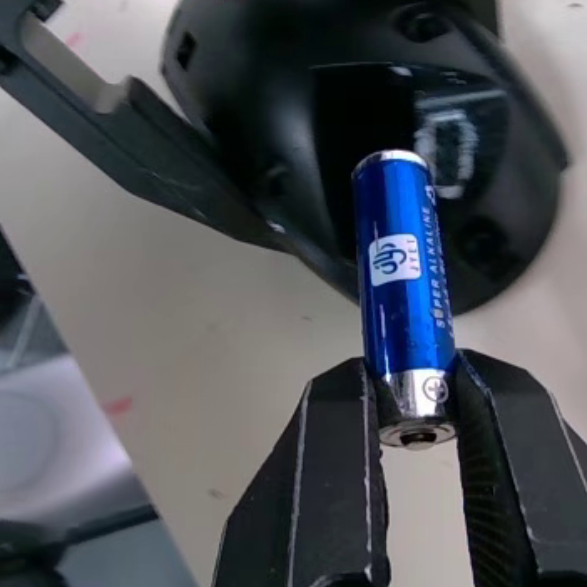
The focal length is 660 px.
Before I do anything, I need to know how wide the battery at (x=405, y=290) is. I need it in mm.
14 millimeters
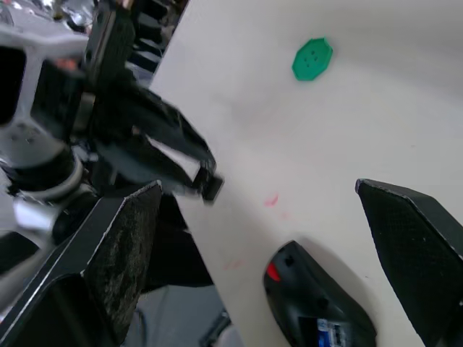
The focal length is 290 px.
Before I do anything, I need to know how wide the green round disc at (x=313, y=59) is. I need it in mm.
44 millimeters
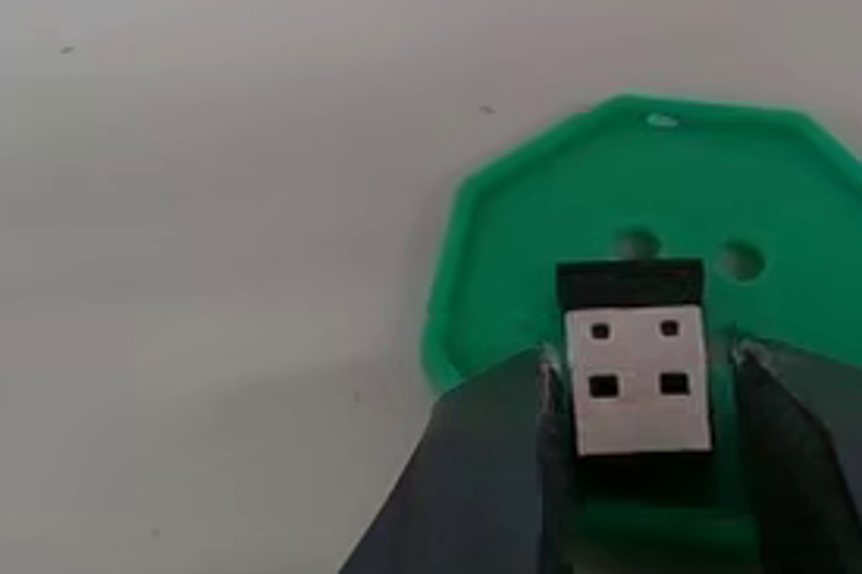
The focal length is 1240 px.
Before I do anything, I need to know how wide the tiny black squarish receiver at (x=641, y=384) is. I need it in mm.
11 millimeters
